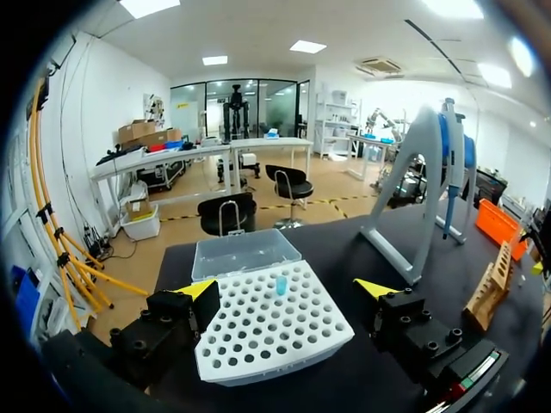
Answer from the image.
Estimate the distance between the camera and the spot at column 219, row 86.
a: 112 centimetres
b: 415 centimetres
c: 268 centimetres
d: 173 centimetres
b: 415 centimetres
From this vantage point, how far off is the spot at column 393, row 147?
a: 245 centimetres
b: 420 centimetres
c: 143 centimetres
a: 245 centimetres
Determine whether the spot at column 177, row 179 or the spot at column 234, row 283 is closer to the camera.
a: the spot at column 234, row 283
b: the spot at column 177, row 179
a: the spot at column 234, row 283
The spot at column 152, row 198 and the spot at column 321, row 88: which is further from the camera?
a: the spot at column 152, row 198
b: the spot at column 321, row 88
b: the spot at column 321, row 88
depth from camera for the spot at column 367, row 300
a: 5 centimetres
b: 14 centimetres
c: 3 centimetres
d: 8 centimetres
d: 8 centimetres
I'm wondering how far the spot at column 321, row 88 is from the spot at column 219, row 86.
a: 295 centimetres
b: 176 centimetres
a: 295 centimetres
